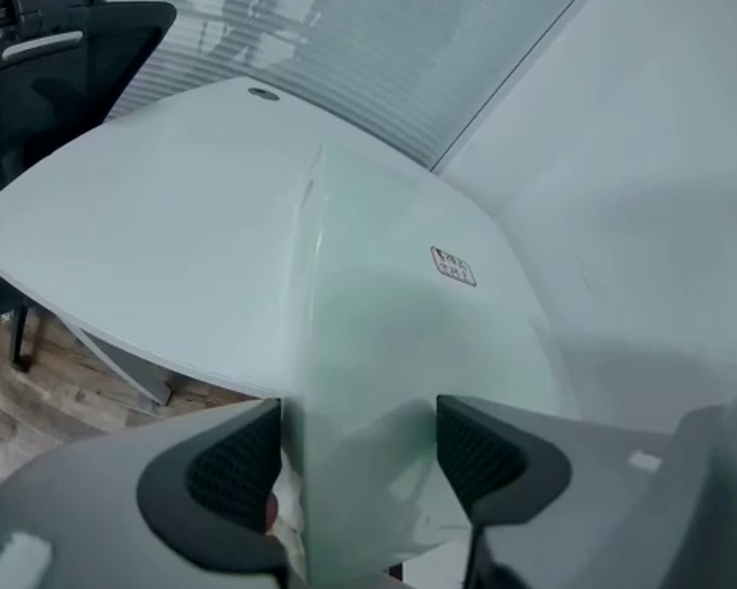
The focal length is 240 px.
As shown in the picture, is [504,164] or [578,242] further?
[504,164]

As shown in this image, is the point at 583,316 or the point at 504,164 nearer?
the point at 583,316

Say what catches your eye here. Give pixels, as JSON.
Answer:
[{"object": "pale green sheet", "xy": [383, 311]}]

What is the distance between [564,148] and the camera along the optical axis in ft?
1.66

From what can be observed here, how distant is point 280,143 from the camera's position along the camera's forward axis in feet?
1.03

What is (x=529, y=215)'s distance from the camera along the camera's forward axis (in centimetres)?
60.1

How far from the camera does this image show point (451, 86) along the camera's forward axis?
440mm

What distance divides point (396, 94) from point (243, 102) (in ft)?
1.13

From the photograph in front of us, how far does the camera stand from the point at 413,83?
43.9 centimetres

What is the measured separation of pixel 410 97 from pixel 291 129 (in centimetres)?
31.7

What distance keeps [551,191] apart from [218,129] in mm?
778

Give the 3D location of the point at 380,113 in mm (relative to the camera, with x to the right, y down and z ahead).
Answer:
(30, -442, 497)

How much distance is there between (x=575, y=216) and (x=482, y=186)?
277 millimetres

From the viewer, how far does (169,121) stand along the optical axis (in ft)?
0.71

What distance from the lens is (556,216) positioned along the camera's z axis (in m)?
0.52

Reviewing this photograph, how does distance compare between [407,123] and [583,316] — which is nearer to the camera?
[583,316]

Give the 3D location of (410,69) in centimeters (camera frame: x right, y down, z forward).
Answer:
(9.6, -50.9, 41.2)

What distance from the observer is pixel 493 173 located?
23.83 inches
